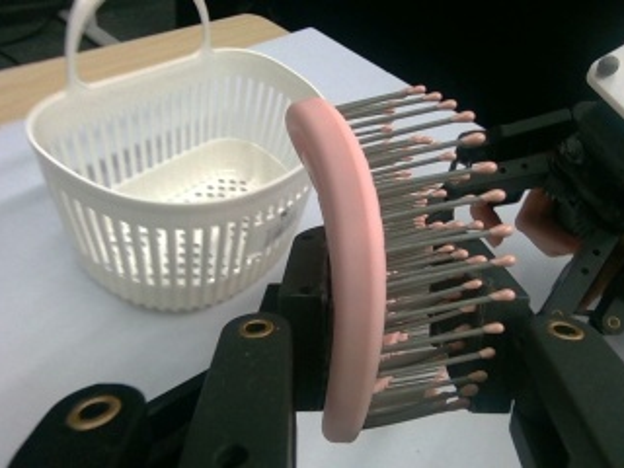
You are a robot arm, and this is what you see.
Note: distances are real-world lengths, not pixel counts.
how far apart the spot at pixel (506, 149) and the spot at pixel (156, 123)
0.212 m
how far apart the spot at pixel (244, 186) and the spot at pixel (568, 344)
0.303 m
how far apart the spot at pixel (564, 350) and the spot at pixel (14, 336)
0.268 m
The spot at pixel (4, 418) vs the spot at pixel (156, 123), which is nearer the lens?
the spot at pixel (4, 418)
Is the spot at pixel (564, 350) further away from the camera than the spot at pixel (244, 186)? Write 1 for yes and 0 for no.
0
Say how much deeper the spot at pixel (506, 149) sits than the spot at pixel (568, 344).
0.142 m
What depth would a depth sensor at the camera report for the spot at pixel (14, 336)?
0.240 m
